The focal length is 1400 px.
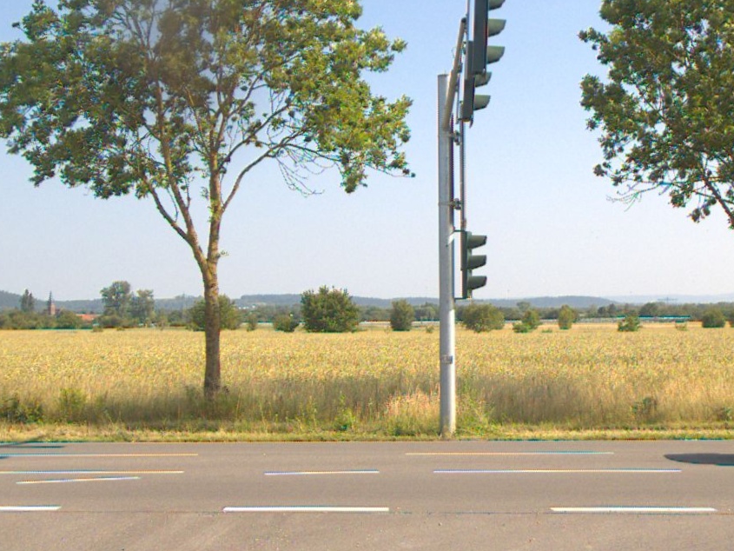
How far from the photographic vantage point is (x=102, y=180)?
120ft

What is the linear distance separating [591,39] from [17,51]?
44.7 ft

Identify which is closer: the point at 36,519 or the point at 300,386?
the point at 36,519

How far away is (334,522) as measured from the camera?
11.8 m

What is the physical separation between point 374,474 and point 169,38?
19.2 m

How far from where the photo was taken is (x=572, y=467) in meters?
17.2

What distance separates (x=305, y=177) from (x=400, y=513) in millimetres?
20749

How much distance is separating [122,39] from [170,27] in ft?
6.72

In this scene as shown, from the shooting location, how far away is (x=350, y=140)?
31.9 meters

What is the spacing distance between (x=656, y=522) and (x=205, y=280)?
22747mm

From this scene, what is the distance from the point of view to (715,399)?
1369 inches

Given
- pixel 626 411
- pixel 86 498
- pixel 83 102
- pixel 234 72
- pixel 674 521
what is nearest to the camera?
pixel 674 521

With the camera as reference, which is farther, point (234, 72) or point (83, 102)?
point (83, 102)

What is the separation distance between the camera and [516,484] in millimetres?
15067

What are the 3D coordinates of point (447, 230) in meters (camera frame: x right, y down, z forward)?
(1.44, -0.76, 24.94)

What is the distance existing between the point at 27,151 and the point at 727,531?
24.1 metres

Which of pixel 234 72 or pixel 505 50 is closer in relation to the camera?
pixel 505 50

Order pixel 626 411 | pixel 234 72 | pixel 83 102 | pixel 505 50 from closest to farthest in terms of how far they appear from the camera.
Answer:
1. pixel 505 50
2. pixel 234 72
3. pixel 626 411
4. pixel 83 102

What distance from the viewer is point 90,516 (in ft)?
39.7

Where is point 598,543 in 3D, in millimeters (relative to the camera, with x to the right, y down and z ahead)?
(1732, 1905, 10339)

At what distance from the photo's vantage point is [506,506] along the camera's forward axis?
42.3ft

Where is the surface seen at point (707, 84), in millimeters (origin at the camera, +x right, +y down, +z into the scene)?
(8141, -4354, 33386)

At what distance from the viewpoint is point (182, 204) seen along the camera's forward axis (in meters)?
33.1
